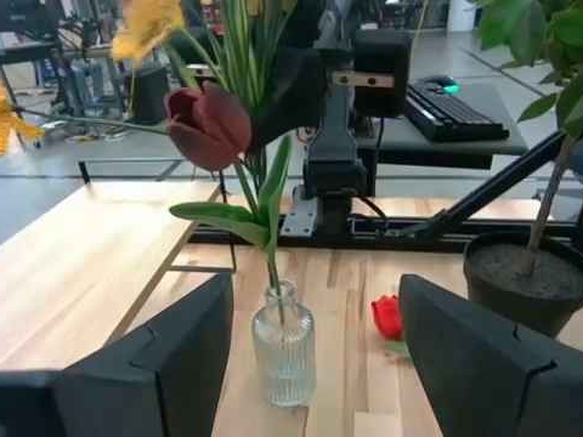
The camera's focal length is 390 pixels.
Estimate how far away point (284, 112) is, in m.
0.27
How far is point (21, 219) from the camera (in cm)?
254.4
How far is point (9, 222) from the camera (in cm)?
250.7
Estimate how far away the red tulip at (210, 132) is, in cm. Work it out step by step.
Physical size ≈ 4.0 cm
Opposite edges: (199, 91), (220, 169)
Apparent size = √((220 - 199)² + (169 - 91)²) = 81 px
Distance = focal length · physical size / apparent size = 390 · 4.0 / 81 = 19.3 cm
